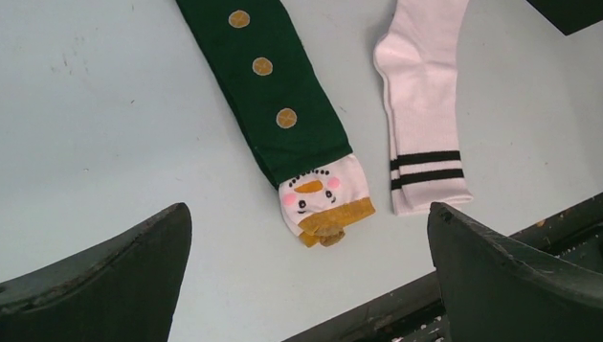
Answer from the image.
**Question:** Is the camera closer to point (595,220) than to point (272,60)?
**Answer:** No

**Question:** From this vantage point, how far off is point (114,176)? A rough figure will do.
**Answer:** 12 inches

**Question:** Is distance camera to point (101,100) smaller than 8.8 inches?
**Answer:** No

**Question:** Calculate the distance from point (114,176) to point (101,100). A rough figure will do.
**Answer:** 2 inches

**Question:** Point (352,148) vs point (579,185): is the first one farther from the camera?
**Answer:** No

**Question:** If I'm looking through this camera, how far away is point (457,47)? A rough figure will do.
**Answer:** 17 inches

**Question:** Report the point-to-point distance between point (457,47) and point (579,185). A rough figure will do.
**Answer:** 8 inches

